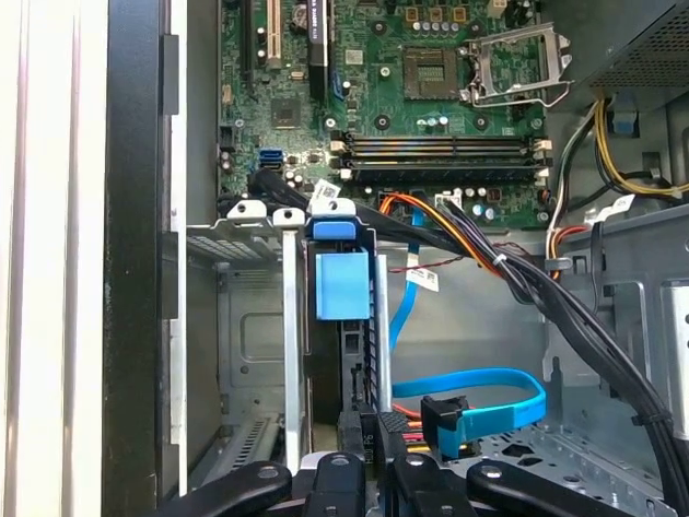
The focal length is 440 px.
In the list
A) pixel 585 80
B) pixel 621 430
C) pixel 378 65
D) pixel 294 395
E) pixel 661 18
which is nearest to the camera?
pixel 294 395

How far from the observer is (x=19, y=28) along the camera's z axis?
336 millimetres

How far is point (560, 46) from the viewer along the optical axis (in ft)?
1.019

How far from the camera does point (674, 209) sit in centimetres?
20.7

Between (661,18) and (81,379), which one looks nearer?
(661,18)

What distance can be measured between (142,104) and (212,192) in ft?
0.441

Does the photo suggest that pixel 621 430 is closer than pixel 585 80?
Yes

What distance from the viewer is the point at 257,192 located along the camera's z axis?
28.5 centimetres

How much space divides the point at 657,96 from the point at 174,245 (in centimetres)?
36.0

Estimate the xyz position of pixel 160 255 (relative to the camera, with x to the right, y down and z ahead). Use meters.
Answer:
(-0.066, -0.001, 0.153)

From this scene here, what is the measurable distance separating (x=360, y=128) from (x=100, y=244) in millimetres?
213

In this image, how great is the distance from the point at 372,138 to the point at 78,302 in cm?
24.7

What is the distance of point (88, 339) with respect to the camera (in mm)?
313

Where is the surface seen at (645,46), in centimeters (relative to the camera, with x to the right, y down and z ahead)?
(17.9, -12.6, 25.8)

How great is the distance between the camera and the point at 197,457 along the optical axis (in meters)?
0.235

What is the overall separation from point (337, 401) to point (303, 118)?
0.728ft

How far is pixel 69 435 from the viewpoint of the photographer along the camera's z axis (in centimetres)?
30.5

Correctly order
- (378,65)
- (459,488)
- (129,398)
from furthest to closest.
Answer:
(378,65)
(129,398)
(459,488)

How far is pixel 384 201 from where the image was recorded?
0.286 meters

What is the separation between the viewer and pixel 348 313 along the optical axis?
0.554 ft

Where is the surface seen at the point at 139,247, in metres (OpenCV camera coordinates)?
(-0.072, -0.004, 0.152)

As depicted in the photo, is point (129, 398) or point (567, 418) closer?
point (129, 398)

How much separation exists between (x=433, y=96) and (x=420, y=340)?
0.185 metres
